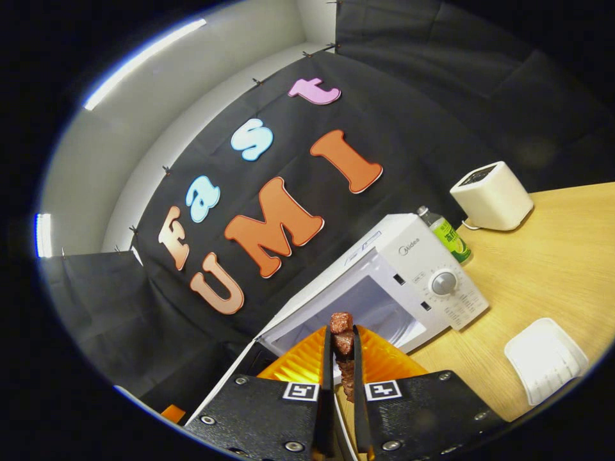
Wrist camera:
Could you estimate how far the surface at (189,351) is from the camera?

From the lens, the surface at (189,351) is about 81.0cm away.

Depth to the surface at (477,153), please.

The range from the camera to the surface at (477,153) is 57.9cm.

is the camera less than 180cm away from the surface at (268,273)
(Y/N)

Y.

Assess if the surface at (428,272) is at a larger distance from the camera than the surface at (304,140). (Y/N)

N.

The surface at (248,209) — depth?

The surface at (248,209) is at a depth of 83.0cm.

